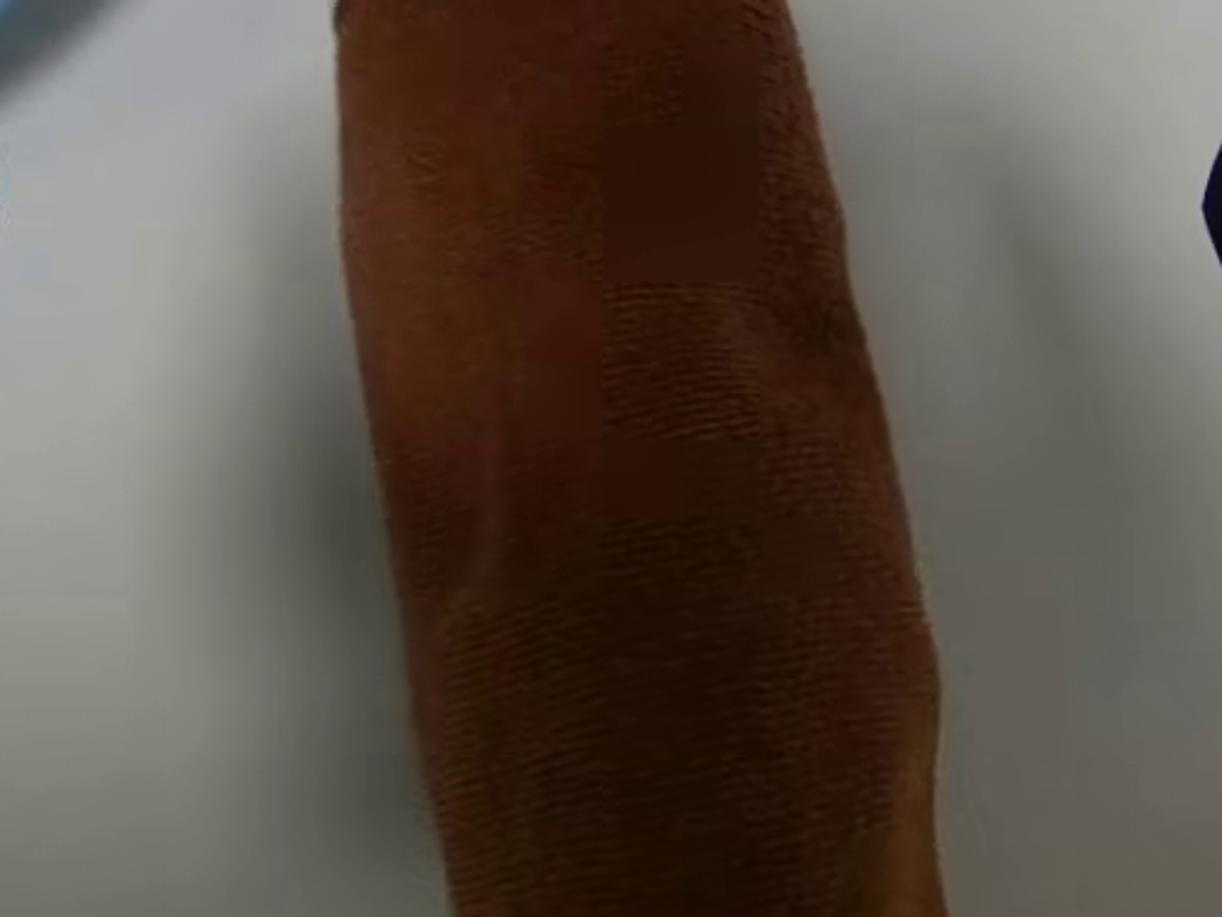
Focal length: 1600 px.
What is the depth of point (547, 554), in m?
0.176
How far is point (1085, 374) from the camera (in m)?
0.249
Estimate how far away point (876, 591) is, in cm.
17.5
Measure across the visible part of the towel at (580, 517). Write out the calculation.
True span ≈ 6.0 cm
Endpoints: (392, 550), (892, 464)
Span in pixels = √((892 - 392)² + (550 - 464)²) = 507 px
